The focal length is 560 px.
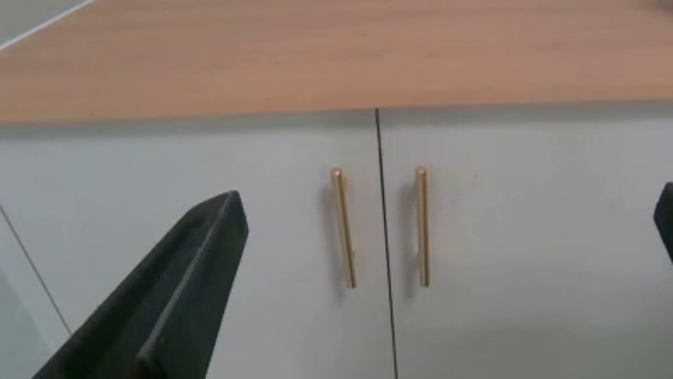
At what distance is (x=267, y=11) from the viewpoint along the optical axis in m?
0.794

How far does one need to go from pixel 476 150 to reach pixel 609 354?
14.47 inches

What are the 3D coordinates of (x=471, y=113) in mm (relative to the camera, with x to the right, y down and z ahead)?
(127, -71, 511)

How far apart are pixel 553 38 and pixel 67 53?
54.7 cm

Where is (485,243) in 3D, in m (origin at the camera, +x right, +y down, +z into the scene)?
(0.165, 0.060, 0.595)

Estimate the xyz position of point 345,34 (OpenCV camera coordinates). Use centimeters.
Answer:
(1.4, -17.9, 66.3)

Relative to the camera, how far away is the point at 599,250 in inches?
23.02

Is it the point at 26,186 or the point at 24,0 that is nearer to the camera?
the point at 26,186

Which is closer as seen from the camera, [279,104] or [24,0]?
[279,104]

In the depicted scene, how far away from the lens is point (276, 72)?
0.570 meters

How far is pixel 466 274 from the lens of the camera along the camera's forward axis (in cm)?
62.2

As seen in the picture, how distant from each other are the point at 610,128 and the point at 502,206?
0.132 m

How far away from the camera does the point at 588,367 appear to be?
693mm

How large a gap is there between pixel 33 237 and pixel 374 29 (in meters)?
0.449

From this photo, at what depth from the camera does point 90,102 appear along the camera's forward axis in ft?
1.795

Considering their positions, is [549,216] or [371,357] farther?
[371,357]

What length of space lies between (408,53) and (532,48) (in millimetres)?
131

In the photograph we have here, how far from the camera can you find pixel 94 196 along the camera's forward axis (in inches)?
23.99

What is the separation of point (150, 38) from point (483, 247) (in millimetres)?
470

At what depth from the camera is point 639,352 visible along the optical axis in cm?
66.9

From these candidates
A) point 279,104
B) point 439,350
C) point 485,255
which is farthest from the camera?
point 439,350

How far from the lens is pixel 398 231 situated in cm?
59.7

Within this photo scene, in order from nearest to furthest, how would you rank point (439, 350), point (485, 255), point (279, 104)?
point (279, 104)
point (485, 255)
point (439, 350)
